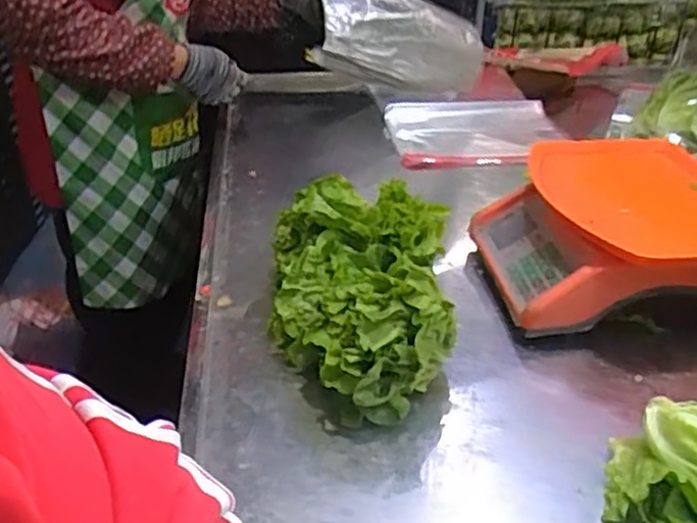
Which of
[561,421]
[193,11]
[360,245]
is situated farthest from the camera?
[193,11]

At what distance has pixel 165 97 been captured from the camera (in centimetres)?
125.3

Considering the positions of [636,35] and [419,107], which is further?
[636,35]

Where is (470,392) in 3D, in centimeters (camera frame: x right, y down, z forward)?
(12.5, 13.4, 74.5)

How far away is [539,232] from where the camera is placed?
0.88 meters

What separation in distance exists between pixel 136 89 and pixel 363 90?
55.0 centimetres

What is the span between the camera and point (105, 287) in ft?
4.26

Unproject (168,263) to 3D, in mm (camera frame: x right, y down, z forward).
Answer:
(-334, 3, 1347)

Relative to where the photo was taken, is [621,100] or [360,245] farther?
[621,100]

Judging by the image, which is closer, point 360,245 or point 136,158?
point 360,245

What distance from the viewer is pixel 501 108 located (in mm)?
1383

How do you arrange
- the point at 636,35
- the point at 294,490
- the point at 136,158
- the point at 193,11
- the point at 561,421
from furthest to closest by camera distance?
the point at 636,35, the point at 193,11, the point at 136,158, the point at 561,421, the point at 294,490

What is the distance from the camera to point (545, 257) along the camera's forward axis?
0.86 meters

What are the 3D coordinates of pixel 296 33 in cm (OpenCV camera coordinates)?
(-9.7, -42.3, 134.5)

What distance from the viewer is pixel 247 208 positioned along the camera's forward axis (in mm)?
1116

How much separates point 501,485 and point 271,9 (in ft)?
3.32

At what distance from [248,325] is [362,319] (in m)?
0.19

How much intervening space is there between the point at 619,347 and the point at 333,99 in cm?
96.4

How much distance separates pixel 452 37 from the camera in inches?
54.64

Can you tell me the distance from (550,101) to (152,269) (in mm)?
900

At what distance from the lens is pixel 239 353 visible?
76.5 centimetres

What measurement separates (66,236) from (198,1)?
524 millimetres

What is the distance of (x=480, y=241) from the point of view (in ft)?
3.08
